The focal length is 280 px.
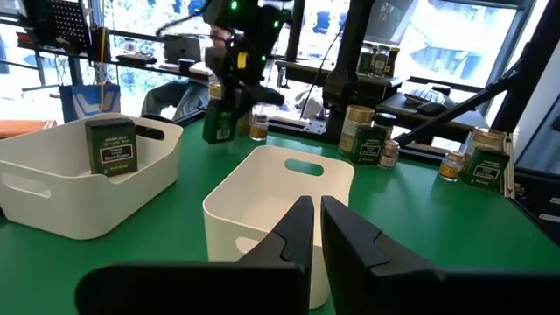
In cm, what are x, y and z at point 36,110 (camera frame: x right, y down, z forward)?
(-252.8, -51.4, 287.9)

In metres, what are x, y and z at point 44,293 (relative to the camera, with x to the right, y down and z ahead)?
(-0.208, 0.116, 0.245)

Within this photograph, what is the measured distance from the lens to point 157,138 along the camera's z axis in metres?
0.458

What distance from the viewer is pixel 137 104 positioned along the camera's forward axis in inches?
120.43

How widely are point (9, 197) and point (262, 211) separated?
0.929 feet

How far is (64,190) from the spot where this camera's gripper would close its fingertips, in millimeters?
274

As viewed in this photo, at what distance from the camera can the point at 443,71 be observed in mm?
2902

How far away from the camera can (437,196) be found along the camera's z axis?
0.525 m

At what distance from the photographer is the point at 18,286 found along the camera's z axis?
0.816ft

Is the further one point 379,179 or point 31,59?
point 31,59

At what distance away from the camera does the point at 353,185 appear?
520 mm

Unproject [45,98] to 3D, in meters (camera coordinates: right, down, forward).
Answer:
(-2.758, -0.723, 3.256)

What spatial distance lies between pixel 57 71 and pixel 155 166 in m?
3.712

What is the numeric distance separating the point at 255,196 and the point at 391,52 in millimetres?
943

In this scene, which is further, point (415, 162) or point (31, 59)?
point (31, 59)

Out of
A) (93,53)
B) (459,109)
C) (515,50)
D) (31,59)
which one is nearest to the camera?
(459,109)

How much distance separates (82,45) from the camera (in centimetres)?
216.3

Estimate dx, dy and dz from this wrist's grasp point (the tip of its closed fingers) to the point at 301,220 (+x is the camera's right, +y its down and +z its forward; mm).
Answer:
(-5, -2, -28)

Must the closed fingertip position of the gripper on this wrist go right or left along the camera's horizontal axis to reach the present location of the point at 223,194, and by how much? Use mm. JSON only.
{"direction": "left", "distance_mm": 73}

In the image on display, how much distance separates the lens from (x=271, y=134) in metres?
0.724

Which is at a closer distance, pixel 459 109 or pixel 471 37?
pixel 459 109

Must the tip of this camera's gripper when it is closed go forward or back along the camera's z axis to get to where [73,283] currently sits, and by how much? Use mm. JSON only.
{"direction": "forward", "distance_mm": 148}

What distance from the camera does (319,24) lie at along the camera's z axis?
104.29 inches

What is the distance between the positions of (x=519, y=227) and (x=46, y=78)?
434.7 centimetres

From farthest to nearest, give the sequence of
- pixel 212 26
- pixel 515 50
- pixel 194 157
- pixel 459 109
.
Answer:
pixel 515 50, pixel 459 109, pixel 194 157, pixel 212 26

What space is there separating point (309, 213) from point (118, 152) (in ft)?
1.364

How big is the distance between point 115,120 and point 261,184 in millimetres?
229
